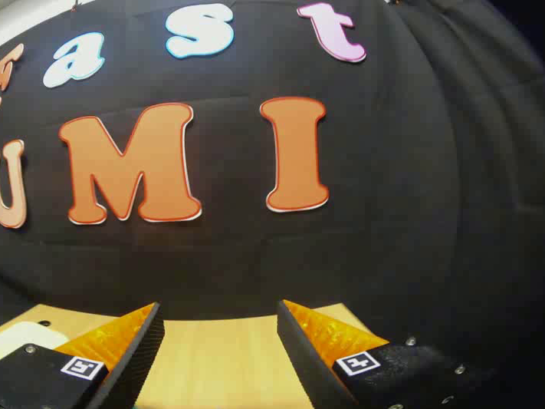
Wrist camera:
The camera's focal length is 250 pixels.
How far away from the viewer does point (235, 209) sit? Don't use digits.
Fifty-six centimetres.

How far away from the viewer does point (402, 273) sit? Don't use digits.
Sixty-eight centimetres.

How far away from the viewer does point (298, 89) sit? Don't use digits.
Fifty-three centimetres.

